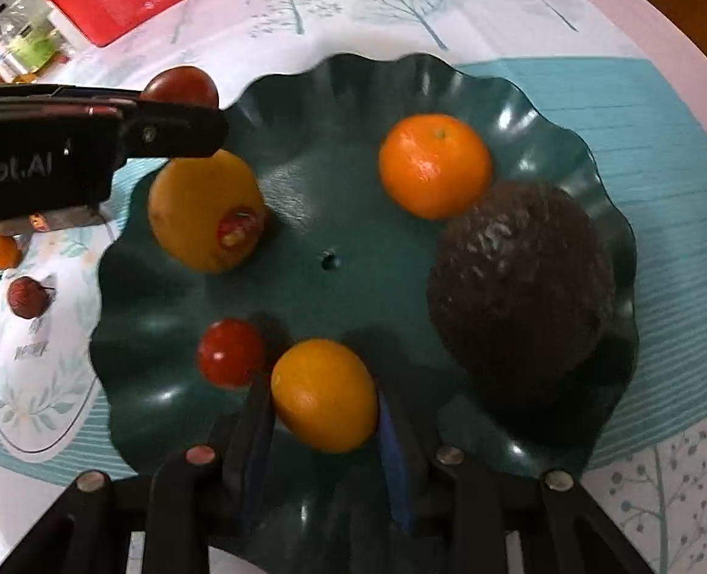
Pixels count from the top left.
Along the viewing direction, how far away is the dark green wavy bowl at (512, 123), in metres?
0.149 m
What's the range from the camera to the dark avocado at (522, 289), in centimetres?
9.0 cm
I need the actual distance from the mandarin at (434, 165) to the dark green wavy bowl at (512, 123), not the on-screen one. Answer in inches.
2.3 in
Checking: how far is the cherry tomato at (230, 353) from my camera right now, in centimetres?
12.7 cm
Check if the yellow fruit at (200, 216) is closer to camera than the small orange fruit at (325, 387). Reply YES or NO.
NO
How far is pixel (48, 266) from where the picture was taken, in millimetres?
213 mm
